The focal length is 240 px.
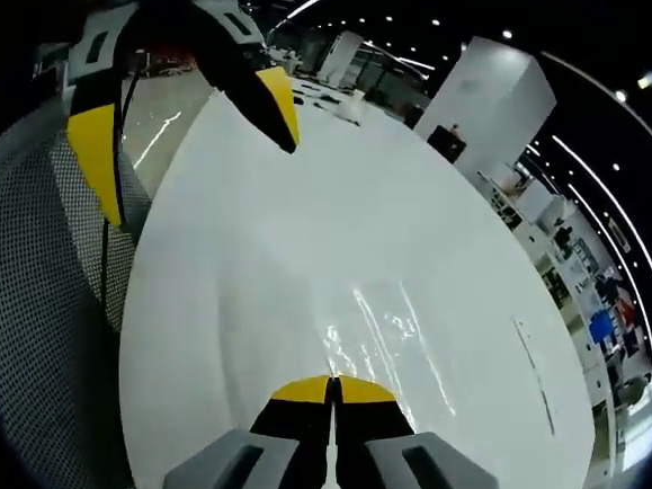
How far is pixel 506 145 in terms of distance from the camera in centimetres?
199.4

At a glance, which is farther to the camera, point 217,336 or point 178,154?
point 178,154

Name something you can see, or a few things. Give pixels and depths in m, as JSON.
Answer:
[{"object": "bag", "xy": [386, 332], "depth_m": 0.220}, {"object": "white pillar", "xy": [482, 90], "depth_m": 1.753}]

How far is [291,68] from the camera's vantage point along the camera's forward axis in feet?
11.428

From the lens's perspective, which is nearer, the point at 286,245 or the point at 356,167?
the point at 286,245

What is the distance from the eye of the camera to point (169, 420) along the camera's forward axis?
3.81 inches

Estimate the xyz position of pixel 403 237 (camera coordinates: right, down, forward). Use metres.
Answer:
(0.122, -0.012, 0.360)

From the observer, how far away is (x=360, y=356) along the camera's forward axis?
0.192 meters

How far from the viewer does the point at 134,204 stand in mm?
195

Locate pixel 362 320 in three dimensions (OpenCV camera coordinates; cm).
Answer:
(3.5, 7.3, 22.0)

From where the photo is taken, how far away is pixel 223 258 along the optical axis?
0.674 feet

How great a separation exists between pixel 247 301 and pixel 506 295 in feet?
1.675

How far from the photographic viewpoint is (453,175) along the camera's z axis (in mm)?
971

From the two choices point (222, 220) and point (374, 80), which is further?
point (374, 80)

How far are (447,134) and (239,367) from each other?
267.6 centimetres

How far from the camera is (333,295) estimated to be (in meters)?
0.228

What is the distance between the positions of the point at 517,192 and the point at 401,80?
3.681 meters

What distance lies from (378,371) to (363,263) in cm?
12.8
